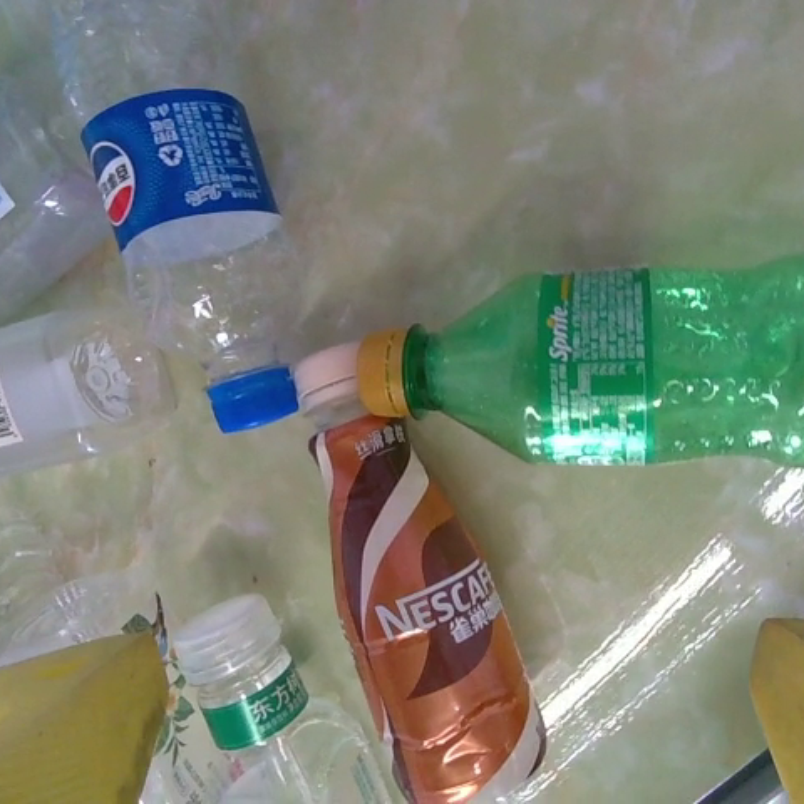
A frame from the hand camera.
Question: If this photo were flipped upside down, would the green bottle at x=778, y=360 appear above the small white-capped bottle at x=297, y=749?
Answer: no

Question: Pulled directly away from the camera, would the small white-capped bottle at x=297, y=749 lead the way ahead of the green bottle at x=778, y=360?
Answer: yes

Question: Which appears later when sweeping across the photo from right to left, the green bottle at x=778, y=360 or the small white-capped bottle at x=297, y=749?
Answer: the small white-capped bottle

Question: During a left-to-right gripper sweep in the camera's view, is the green bottle at x=778, y=360 reached after or before the gripper's present spot?
Answer: after

